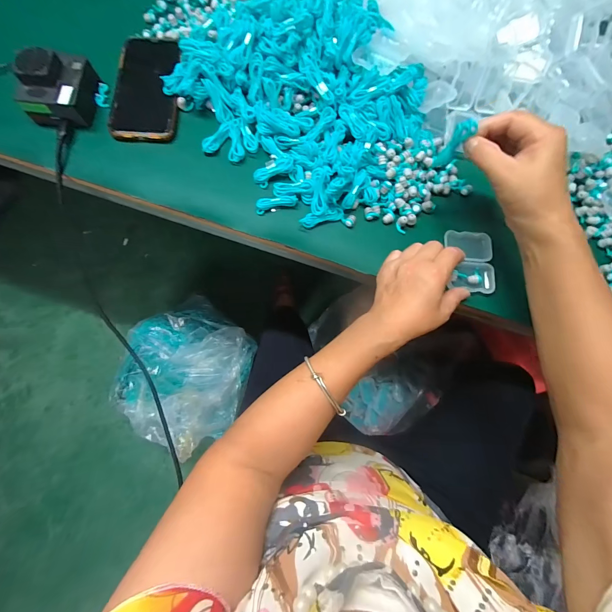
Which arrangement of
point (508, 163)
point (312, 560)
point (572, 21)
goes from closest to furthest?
1. point (312, 560)
2. point (508, 163)
3. point (572, 21)

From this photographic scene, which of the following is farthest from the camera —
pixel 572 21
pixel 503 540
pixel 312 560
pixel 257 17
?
pixel 503 540

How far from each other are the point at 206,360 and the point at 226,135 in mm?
607

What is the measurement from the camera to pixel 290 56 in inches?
14.20

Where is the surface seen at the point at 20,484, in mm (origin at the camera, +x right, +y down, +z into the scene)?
(-881, 551, 916)

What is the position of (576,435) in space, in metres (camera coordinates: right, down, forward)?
(0.241, 0.115, 0.262)

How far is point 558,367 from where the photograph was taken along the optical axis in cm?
27.4

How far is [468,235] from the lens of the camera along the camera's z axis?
0.366 meters

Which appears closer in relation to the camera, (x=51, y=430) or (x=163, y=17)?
(x=163, y=17)

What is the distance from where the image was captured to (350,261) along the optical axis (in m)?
0.357

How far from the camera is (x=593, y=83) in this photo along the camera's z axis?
0.386m

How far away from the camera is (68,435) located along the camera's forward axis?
0.949 m

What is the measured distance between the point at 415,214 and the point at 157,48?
16.43 inches

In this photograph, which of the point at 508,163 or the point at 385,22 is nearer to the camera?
the point at 508,163

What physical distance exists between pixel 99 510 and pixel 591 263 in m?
1.341

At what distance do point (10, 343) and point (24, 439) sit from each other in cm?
31.5

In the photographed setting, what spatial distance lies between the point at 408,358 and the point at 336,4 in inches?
25.49

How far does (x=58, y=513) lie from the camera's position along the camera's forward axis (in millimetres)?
908

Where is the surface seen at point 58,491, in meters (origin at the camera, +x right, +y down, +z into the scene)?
(-0.771, 0.580, 0.928)

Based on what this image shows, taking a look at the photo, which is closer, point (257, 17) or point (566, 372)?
point (566, 372)

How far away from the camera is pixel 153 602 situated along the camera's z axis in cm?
15.5

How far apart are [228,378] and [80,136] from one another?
590mm

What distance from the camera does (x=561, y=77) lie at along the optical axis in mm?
390
